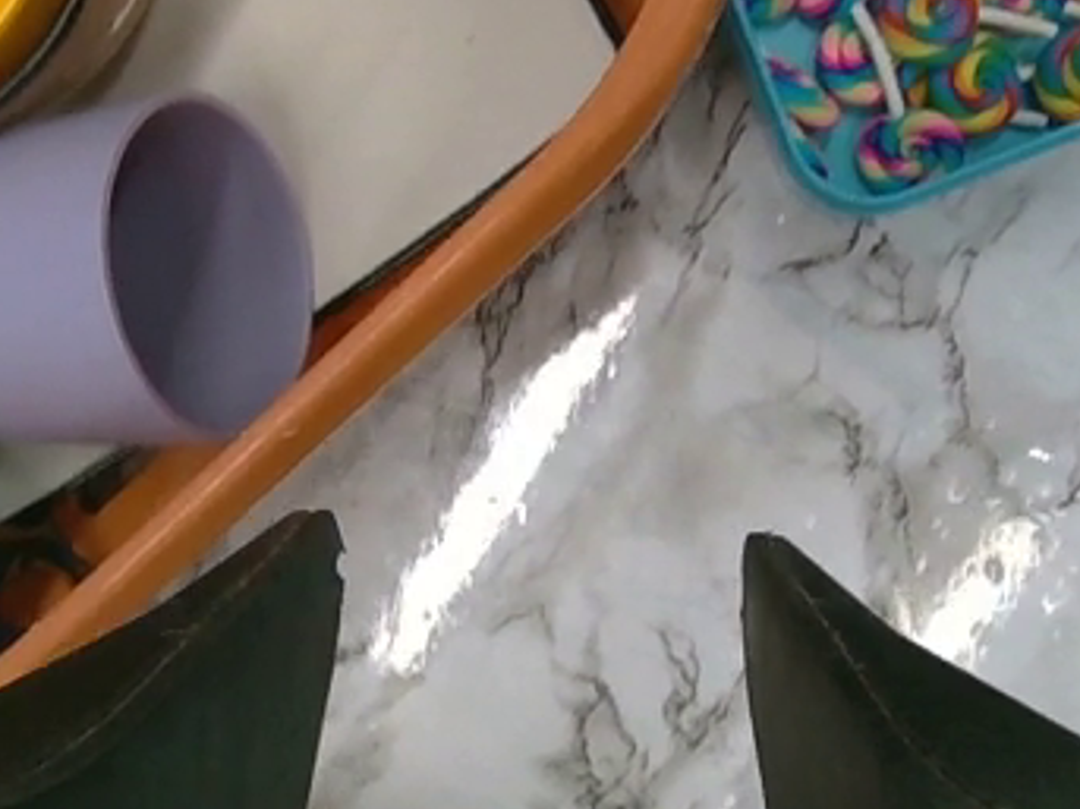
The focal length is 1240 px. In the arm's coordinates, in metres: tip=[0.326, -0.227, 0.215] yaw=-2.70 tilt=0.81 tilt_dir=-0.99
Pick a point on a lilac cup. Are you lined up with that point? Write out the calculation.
Lilac cup: at (89, 278)
Spot straight below the gripper: (665, 421)
Error right in the image ≈ -0.103 m
Error up in the image ≈ 0.038 m
Image right, in the arm's axes = (cos(yaw), sin(yaw)) = (cos(-2.70), sin(-2.70)) = (-0.904, -0.427)
Image up, in the arm's axes = (-sin(yaw), cos(yaw)) = (0.427, -0.904)
Move = error right × image right + error up × image up = -0.103 × (-0.904, -0.427) + 0.038 × (0.427, -0.904) = (0.109, 0.010) m
Goal = tip + move = (0.326, -0.227) + (0.109, 0.010) = (0.435, -0.217) m
Distance to move = √(0.109² + 0.010²) = 0.109 m
Lined up (within 0.02 m)? 0.109 ≥ 0.02, so no
